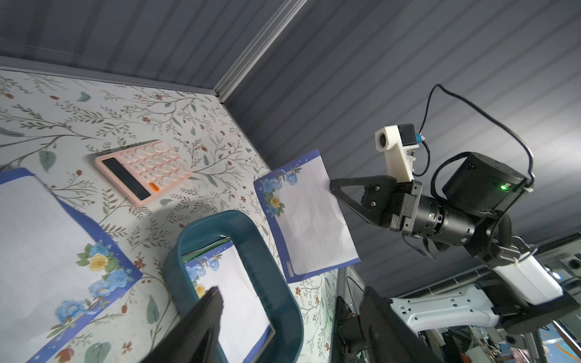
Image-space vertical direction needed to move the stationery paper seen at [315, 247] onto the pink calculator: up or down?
up
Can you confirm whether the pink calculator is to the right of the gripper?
no
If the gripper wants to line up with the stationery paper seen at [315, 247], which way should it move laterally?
right
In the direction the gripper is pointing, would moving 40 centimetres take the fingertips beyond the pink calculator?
yes
